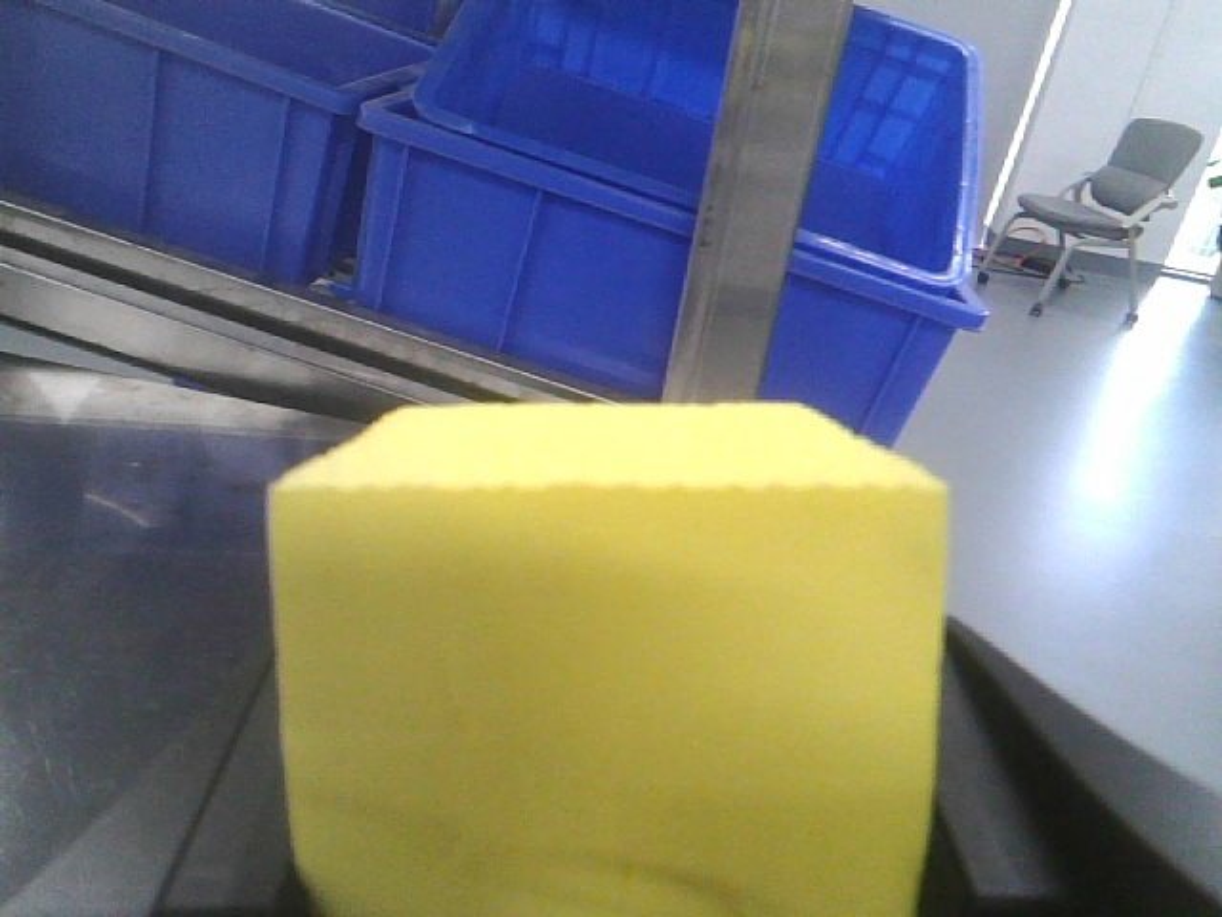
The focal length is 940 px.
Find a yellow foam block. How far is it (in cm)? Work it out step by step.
Pixel: (611, 669)
Opposite edges: (277, 660), (940, 660)
Span in pixels = 940 - 277 = 663 px
Actual span ≈ 5.6 cm
Distance = focal length × actual span / span in pixels = 940 × 5.6 / 663 = 7.9 cm
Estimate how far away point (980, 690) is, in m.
0.10
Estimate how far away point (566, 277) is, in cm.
67.9
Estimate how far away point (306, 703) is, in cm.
8.1
